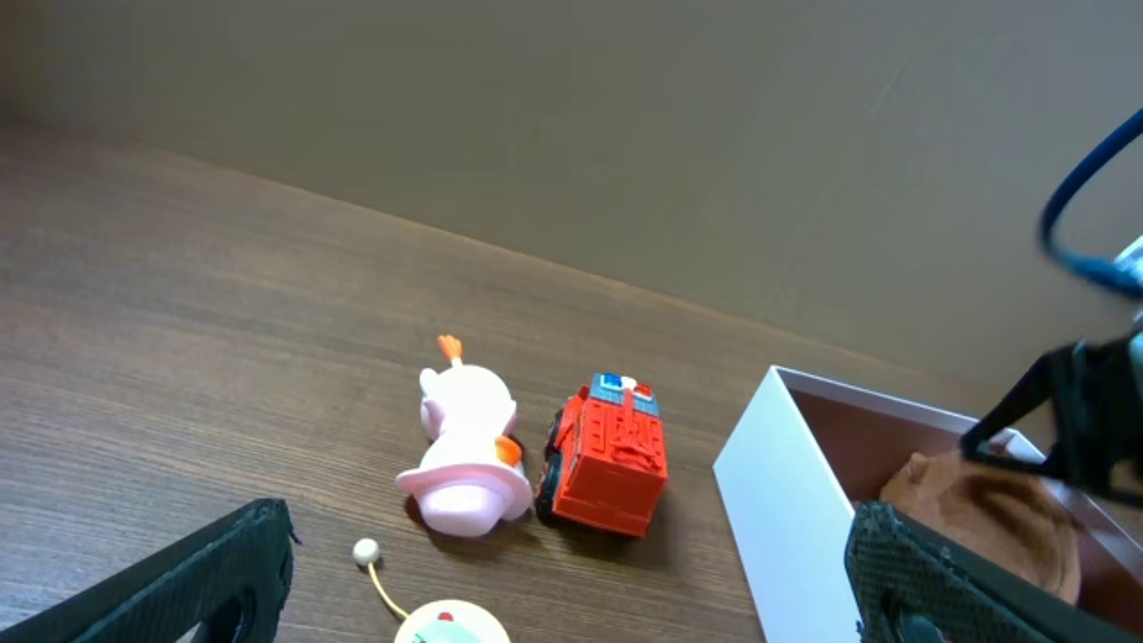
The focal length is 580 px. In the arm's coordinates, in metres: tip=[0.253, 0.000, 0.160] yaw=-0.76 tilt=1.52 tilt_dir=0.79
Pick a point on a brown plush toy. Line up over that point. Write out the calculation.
Brown plush toy: at (990, 508)
Where the gripper would land: below the picture
Error right in the picture ≈ 0.287 m
Error up in the picture ≈ 0.172 m
Picture right, in the arm's axes = (cos(yaw), sin(yaw)) = (cos(-0.76), sin(-0.76)) = (0.725, -0.689)
Picture up, in the arm's axes = (-sin(yaw), cos(yaw)) = (0.689, 0.725)
Move = error right × picture right + error up × picture up = 0.287 × (0.725, -0.689) + 0.172 × (0.689, 0.725) = (0.327, -0.073) m
Goal = tip + move = (0.253, 0.000) + (0.327, -0.073) = (0.580, -0.073) m
Distance to move = √(0.327² + (-0.073)²) = 0.335 m
Lined up to begin with (within 0.02 m)? 0.335 ≥ 0.02, so no
